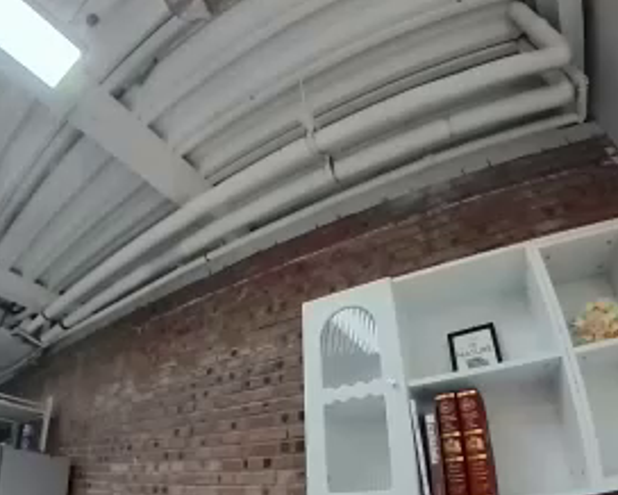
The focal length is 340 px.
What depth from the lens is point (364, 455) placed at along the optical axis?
0.75 meters

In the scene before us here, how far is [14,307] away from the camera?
9.223 ft

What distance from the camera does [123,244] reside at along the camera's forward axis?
231.4 centimetres

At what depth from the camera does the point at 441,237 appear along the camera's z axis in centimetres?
138.1

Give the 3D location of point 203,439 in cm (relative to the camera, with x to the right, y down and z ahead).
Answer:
(-51.3, 87.9, 139.8)

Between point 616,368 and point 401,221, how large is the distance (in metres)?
1.02

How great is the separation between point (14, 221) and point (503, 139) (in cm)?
294.2

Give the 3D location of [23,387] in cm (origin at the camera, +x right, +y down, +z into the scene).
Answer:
(-326.6, 135.2, 300.4)

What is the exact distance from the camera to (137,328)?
2.20m

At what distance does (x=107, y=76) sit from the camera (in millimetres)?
1473

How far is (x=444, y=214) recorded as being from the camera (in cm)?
144.0

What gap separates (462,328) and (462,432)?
16.88 inches

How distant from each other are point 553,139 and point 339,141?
3.125ft

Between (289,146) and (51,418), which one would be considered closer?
(289,146)

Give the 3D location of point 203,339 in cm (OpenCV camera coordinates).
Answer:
(-58.1, 48.1, 177.6)

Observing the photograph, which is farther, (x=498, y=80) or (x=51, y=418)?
(x=51, y=418)

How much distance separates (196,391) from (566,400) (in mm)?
1583

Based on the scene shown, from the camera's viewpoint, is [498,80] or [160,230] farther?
[160,230]

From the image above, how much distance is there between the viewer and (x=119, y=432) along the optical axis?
5.706 ft

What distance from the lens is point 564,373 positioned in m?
0.65

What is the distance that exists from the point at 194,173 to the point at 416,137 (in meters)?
1.20

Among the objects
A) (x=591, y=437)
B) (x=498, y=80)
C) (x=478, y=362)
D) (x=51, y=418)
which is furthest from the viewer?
(x=51, y=418)

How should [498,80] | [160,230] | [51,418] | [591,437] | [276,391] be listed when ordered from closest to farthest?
[591,437], [498,80], [276,391], [160,230], [51,418]
